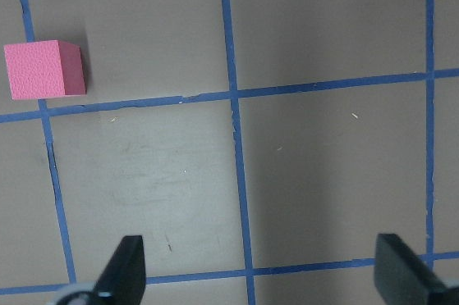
In gripper coordinates, the offset from the fingertips to the pinkish-red block is 8.6 inches left, 2.7 inches up and 10.5 inches forward.
